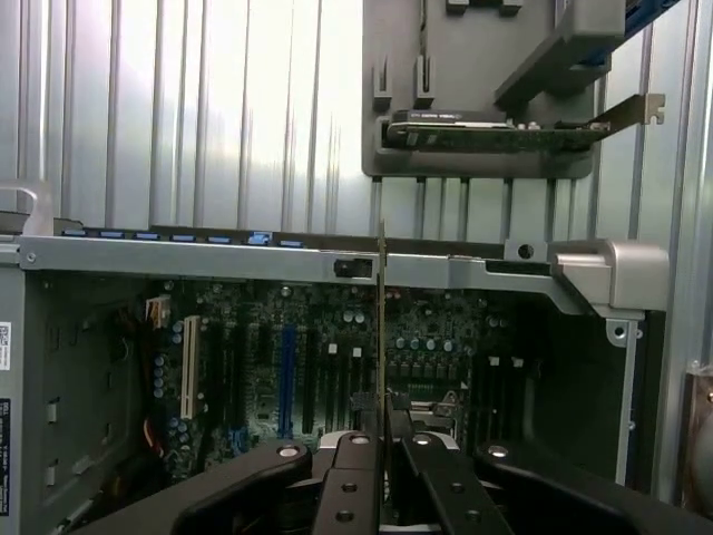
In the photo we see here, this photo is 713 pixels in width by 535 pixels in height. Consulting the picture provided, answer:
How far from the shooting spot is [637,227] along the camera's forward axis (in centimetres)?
40.2

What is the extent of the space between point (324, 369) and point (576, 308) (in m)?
0.211

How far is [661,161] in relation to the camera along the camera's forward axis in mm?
401

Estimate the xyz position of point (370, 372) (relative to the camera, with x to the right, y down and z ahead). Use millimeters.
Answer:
(13, 86, 380)

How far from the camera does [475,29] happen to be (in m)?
0.382

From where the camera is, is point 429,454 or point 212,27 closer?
point 429,454

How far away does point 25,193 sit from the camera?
0.256 m

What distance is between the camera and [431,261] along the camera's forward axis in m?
0.229

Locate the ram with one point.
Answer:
[381, 323]

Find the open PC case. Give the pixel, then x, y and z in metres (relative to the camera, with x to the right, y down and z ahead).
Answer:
[224, 256], at (-0.067, -0.008, 0.226)

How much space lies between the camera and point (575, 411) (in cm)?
29.6

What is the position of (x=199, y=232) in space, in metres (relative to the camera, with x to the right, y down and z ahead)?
(-0.133, -0.035, 0.375)

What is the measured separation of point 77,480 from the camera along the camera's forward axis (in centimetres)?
28.7

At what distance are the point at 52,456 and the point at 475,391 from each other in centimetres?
31.1

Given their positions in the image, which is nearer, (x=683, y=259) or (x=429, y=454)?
(x=429, y=454)

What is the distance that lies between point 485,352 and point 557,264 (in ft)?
0.520

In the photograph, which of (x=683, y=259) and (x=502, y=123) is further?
(x=683, y=259)

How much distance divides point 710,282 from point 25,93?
64.8 centimetres

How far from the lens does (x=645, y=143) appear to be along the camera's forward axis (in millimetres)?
400
